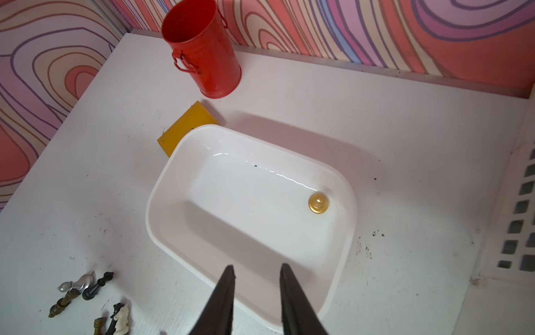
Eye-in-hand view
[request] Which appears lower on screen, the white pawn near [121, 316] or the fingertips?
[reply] In the shot, the white pawn near [121, 316] appears lower than the fingertips.
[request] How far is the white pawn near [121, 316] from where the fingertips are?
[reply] The gap is 30.8 cm.
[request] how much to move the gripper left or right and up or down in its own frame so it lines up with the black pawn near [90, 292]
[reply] You'd move 26.7 cm left and 21.0 cm down.
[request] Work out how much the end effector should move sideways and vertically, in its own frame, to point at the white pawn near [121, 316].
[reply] Shift 20.0 cm left and 21.7 cm down.
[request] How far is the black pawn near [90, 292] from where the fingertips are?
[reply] The gap is 35.9 cm.
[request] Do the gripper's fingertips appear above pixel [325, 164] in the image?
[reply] No.
